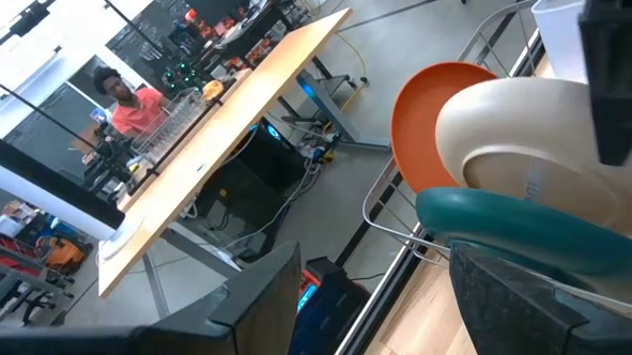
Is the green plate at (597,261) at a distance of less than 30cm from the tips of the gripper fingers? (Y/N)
Y.
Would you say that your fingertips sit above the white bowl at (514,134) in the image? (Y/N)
N.
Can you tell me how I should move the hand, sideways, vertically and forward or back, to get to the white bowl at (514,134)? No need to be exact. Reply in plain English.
10cm to the right, 2cm up and 13cm forward to reach the white bowl.
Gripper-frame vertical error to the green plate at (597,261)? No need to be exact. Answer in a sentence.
The up/down move of the end effector in its own frame that lines it up with the green plate at (597,261) is 5cm down.
